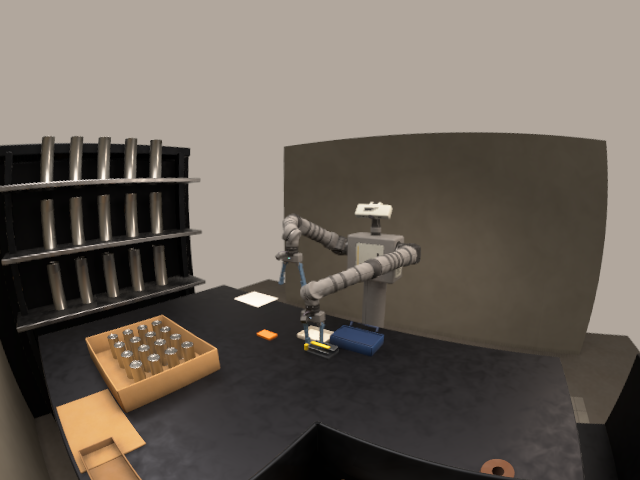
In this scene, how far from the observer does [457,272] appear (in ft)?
9.24

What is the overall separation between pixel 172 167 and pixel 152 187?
23.6 cm

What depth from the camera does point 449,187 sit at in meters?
2.76

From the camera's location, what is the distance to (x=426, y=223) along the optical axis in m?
2.95

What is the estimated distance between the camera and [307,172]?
3.73 meters

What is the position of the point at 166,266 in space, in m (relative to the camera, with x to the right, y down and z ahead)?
(-1.214, 0.210, 2.050)

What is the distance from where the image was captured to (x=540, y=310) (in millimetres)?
2315

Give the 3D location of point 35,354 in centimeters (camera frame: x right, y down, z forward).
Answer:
(-178.6, 71.9, 106.5)

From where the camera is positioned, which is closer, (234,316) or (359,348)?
(359,348)

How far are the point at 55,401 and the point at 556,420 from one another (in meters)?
1.78

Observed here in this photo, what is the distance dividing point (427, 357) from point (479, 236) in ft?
6.47

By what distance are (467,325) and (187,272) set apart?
2.85 m

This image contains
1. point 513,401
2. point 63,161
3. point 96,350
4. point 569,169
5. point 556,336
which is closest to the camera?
point 513,401

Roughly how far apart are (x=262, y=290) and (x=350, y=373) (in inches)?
148.70

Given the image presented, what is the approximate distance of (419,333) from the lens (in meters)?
3.09

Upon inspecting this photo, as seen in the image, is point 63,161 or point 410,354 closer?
point 410,354

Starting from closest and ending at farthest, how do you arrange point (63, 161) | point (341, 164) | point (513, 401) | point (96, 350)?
point (513, 401), point (96, 350), point (63, 161), point (341, 164)

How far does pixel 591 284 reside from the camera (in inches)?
77.34

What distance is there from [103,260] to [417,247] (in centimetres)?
195.6

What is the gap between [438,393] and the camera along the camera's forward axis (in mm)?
888

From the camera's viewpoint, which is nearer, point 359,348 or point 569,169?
point 359,348

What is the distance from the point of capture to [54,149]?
45.87 inches

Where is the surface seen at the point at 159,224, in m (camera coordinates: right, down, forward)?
(-1.136, -0.110, 1.819)
